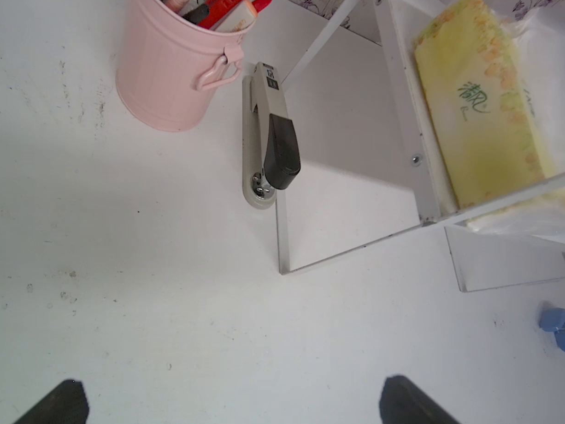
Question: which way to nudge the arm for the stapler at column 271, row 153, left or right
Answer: Right.

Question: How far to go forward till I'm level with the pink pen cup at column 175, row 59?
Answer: 18.9 cm.

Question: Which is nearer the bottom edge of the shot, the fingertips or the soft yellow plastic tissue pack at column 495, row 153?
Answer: The fingertips.

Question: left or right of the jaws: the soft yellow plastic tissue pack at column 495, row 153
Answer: Right.

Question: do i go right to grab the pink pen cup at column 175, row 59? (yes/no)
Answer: No.

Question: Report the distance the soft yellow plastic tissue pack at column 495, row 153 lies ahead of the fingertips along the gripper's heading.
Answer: 9.1 cm.

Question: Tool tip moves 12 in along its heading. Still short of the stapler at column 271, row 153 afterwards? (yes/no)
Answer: No.

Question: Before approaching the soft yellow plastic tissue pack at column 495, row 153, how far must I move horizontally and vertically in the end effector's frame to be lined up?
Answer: Right: 13.1 cm, up: 4.4 cm.

